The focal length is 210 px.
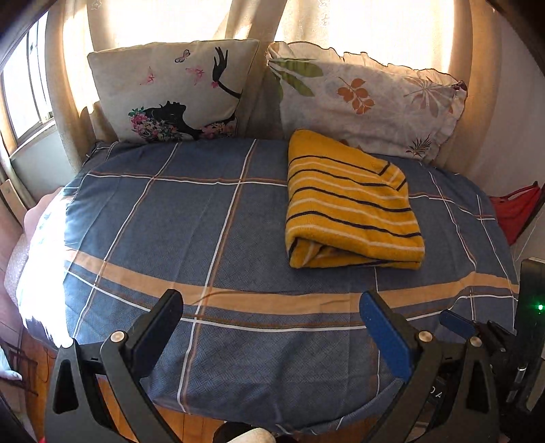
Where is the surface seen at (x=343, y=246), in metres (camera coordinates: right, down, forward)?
(0.083, 0.021, 0.232)

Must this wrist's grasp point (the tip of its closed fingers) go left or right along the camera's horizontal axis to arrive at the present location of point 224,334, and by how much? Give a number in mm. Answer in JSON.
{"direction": "left", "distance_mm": 50}

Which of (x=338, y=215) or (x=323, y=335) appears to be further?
(x=338, y=215)

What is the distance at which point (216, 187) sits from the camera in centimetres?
34.9

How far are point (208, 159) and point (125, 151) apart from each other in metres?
0.244

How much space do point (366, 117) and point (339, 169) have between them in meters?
0.193

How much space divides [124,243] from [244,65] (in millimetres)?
370

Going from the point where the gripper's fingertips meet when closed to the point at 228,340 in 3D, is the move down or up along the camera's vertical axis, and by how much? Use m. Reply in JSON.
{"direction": "down", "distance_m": 0.085}

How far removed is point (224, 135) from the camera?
1.540 feet

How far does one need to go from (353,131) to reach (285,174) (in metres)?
0.206

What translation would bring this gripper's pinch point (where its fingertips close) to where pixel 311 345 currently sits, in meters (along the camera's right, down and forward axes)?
(0.044, 0.092, 0.069)

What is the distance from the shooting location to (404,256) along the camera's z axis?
0.747 ft

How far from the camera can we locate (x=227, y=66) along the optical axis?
28.5 centimetres

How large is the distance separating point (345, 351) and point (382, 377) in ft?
0.197

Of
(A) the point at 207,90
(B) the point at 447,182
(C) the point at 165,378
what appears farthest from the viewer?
(B) the point at 447,182

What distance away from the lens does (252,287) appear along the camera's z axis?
24.2 cm

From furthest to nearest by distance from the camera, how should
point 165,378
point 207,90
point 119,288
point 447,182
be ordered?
point 447,182 → point 207,90 → point 119,288 → point 165,378

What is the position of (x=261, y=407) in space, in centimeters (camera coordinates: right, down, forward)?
(-1.0, 18.0, 15.4)

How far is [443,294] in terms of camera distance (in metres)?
0.228

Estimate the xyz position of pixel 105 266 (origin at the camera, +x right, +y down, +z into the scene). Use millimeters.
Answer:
(-255, 59, 244)

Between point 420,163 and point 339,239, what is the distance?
16.67 inches

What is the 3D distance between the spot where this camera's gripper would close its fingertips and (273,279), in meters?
0.122

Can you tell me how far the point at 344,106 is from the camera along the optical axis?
362mm

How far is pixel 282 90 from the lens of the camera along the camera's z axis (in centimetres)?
36.8

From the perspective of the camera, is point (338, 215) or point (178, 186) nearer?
point (338, 215)

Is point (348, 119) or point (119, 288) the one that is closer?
point (119, 288)

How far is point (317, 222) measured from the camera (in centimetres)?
23.5
